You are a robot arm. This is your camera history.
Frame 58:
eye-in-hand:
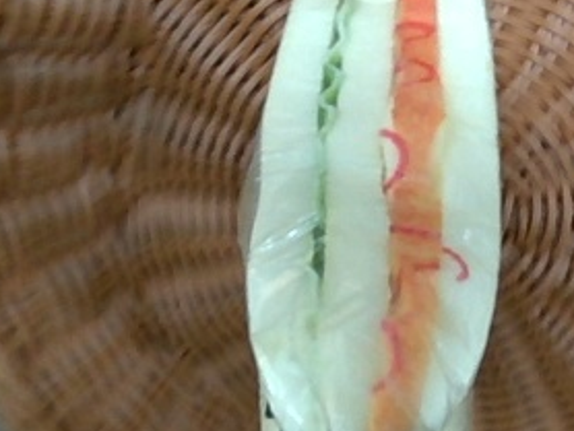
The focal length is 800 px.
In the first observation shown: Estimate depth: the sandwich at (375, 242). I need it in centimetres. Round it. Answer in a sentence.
It's 15 cm away.
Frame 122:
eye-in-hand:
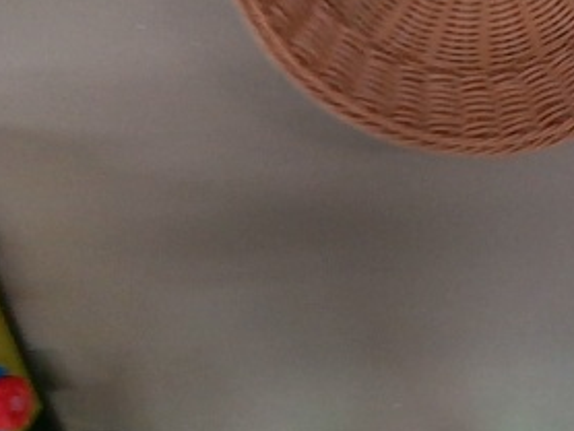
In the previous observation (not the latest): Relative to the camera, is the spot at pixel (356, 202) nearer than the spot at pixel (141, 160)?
Yes.
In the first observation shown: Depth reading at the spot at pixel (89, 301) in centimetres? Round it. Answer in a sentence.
That's 28 cm.
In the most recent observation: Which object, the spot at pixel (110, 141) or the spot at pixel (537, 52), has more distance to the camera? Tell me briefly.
Looks like the spot at pixel (110, 141).
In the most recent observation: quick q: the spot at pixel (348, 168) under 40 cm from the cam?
No.
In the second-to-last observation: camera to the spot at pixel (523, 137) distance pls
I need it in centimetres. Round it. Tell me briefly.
Looks like 24 cm.
